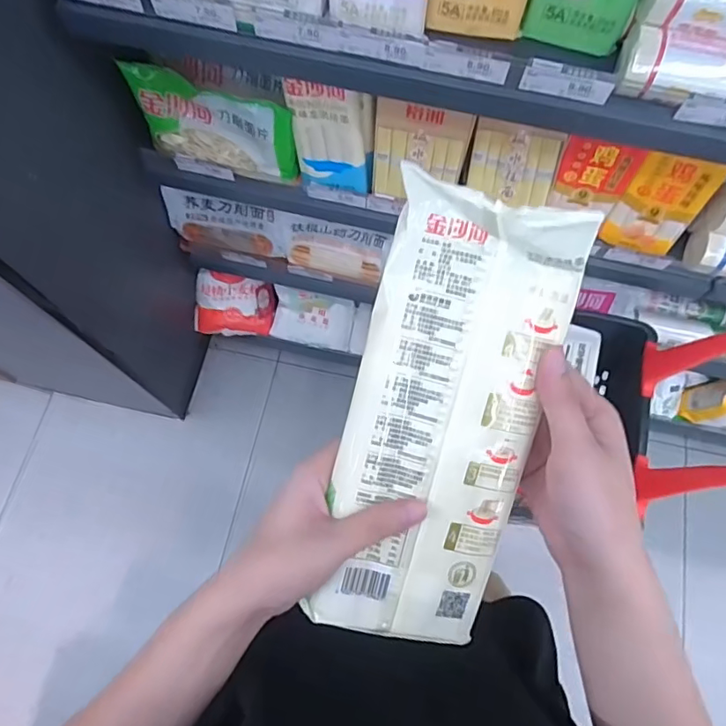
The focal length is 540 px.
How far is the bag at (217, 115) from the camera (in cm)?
87.1
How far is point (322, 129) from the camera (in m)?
0.81
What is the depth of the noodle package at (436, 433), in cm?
32.9
